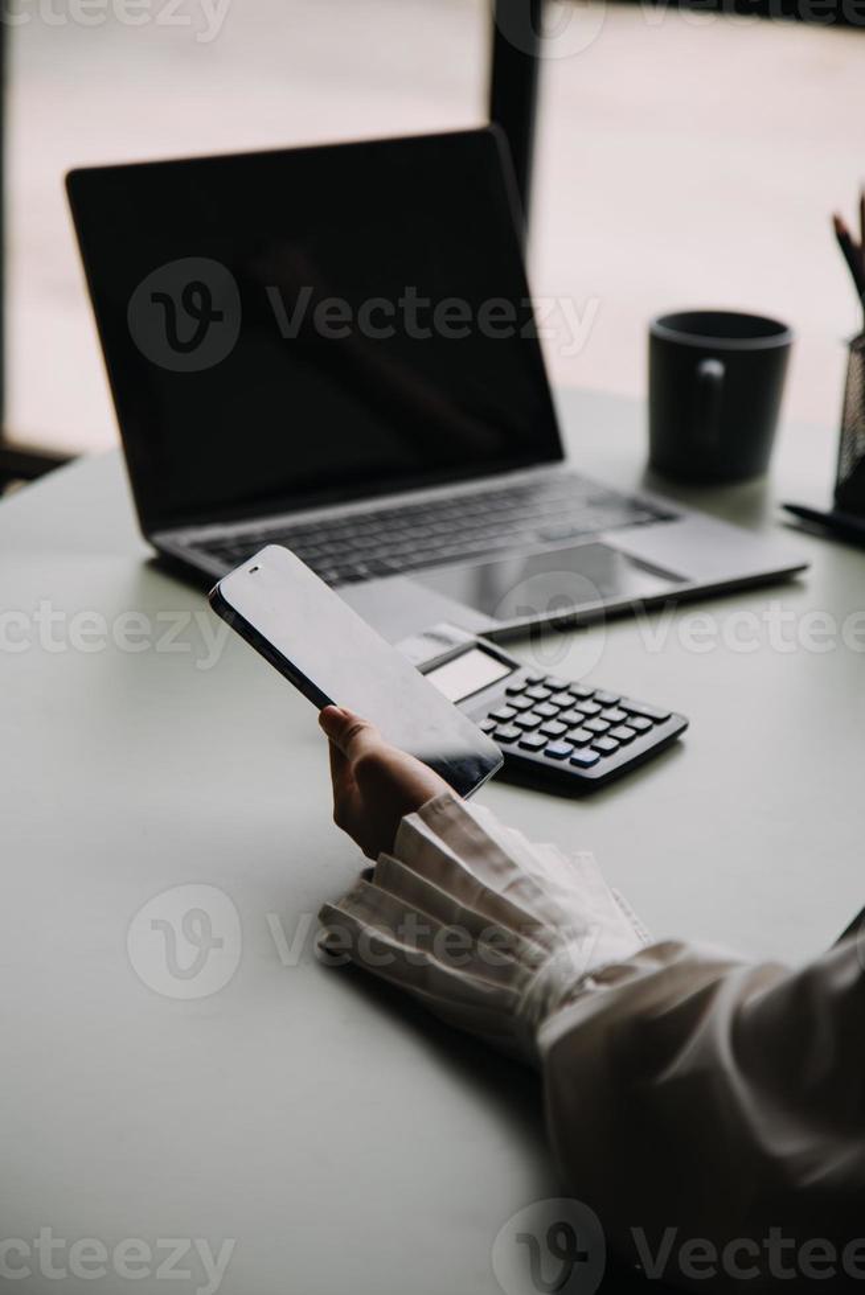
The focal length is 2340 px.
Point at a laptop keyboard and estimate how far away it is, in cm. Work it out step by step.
Location: (445, 527)
Opposite edges: (203, 551), (675, 516)
Size in the image = sqrt((675 - 203)^2 + (551 - 516)^2) = 473 px
True size ≈ 24.5 cm
Depth = focal length * true size / size in the image = 2340 * 24.5 / 473 = 121.2 cm
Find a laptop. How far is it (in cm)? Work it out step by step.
Location: (364, 391)
Opposite edges: (73, 175), (665, 597)
Size in the image = sqrt((665 - 73)^2 + (597 - 175)^2) = 727 px
True size ≈ 37.7 cm
Depth = focal length * true size / size in the image = 2340 * 37.7 / 727 = 121.3 cm
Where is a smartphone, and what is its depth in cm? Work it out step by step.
Location: (348, 664)
Opposite edges: (232, 571), (491, 775)
Size in the image = sqrt((491 - 232)^2 + (775 - 571)^2) = 330 px
True size ≈ 13.5 cm
Depth = focal length * true size / size in the image = 2340 * 13.5 / 330 = 95.7 cm
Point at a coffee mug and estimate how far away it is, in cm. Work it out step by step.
Location: (714, 393)
Opposite edges: (701, 480), (728, 311)
Size in the image = sqrt((728 - 701)^2 + (480 - 311)^2) = 171 px
True size ≈ 9.5 cm
Depth = focal length * true size / size in the image = 2340 * 9.5 / 171 = 130.0 cm
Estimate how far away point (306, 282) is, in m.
1.218
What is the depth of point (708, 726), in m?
1.035
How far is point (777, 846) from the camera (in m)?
0.950
